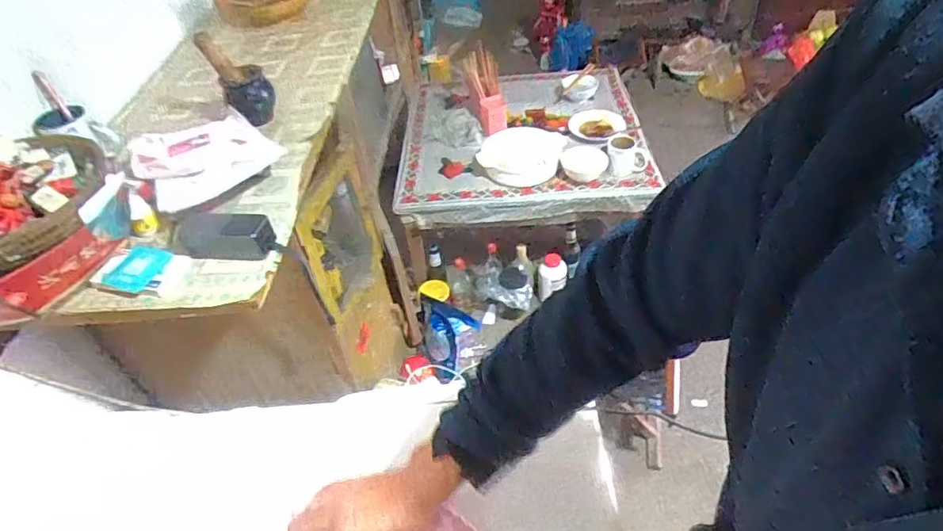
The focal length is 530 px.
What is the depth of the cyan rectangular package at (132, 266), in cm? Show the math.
Edges: (100, 285), (172, 254)
Real size ≈ 11.7 cm
Size in the image = √((172 - 100)² + (285 - 254)²) = 78 px
Depth = focal length · real size / size in the image = 530 · 11.7 / 78 = 79.5 cm
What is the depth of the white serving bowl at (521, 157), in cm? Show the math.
Edges: (475, 157), (560, 157)
Real size ≈ 26.4 cm
Size in the image = 560 - 475 = 85 px
Depth = focal length · real size / size in the image = 530 · 26.4 / 85 = 164.6 cm
